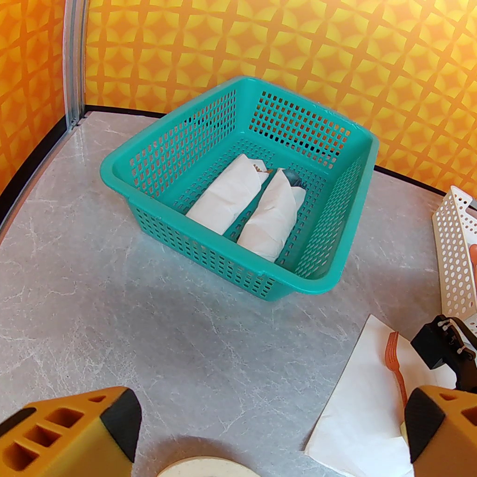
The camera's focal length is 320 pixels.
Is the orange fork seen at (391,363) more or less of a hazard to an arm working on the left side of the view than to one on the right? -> less
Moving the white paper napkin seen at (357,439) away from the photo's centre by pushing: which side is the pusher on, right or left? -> left
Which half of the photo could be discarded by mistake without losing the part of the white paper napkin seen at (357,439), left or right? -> left
